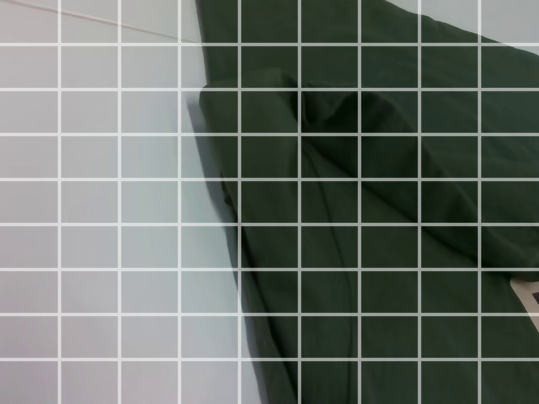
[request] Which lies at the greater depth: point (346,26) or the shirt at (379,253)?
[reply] Point (346,26)
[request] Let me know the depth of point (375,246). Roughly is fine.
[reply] Around 11 inches
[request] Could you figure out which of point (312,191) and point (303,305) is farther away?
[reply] Point (312,191)
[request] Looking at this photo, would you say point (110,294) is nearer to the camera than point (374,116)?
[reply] Yes
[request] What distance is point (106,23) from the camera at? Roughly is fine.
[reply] Around 12 inches
